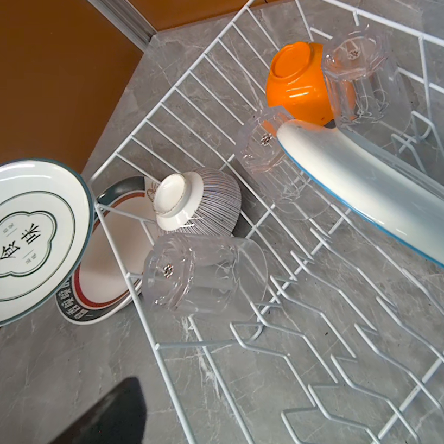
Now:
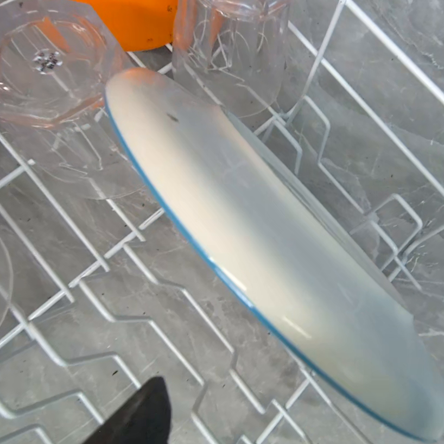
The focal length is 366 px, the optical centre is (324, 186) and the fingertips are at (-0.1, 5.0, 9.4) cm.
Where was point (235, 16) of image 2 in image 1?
[355, 78]
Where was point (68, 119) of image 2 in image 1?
[276, 163]
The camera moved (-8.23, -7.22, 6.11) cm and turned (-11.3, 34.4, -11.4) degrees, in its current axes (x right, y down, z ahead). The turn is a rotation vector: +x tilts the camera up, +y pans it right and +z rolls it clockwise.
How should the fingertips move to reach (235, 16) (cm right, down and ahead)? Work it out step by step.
In image 1: (355, 78)
Lens distortion: small
Corrected for the turn = (355, 78) rotated by (11.3, -34.4, 11.4) degrees = (146, -44)
Disparity in x = 146 - 235 = -89 px
Pixels from centre = 146 - 324 = -178 px
Depth = (focal length * move right - pixels from centre * move ahead) / disparity = (366 * (-8.23) - (-178) * 6.11) / (-89) = (-3012.18 - (-1087.58)) / (-89) = -1924.6 / (-89) = 21.6 cm
Right of the camera ~ -5.2 cm
Down from the camera ~ -9.4 cm
From the fingertips = (right, down, depth) - fingertips = (-5.2, -9.4, 21.6) - (-0.1, 5.0, 9.4) = (-5.1, -14.4, 12.2) cm
Between the fingers? no
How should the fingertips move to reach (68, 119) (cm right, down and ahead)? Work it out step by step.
In image 1: (276, 163)
Lens distortion: small
Corrected for the turn = (276, 163) rotated by (11.3, -34.4, 11.4) degrees = (6, 25)
Disparity in y = 25 - 119 = -94 px
Pixels from centre = 25 - 186 = -161 px
Depth = (focal length * move down - pixels from centre * move ahead) / disparity = (366 * (-7.22) - (-161) * 6.11) / (-94) = (-2642.52 - (-983.71)) / (-94) = -1658.81 / (-94) = 17.6 cm
Right of the camera ~ -12.3 cm
Down from the camera ~ -3.0 cm
From the fingertips = (right, down, depth) - fingertips = (-12.3, -3.0, 17.6) - (-0.1, 5.0, 9.4) = (-12.2, -8.0, 8.2) cm
Between the fingers? no
